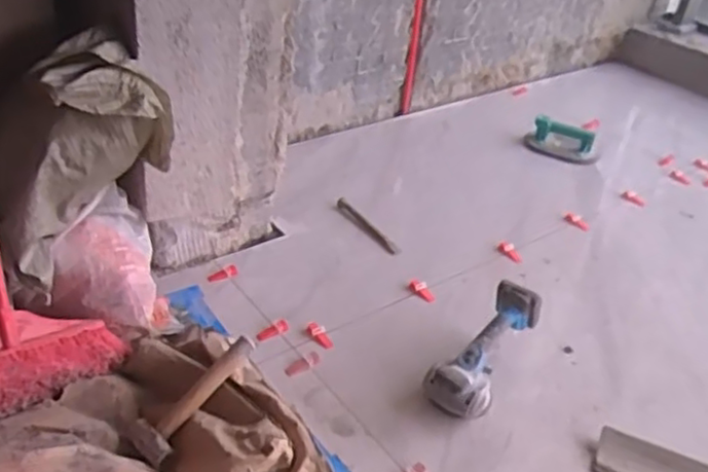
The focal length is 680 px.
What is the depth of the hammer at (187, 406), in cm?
111.6
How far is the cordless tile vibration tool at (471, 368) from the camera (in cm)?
127.2
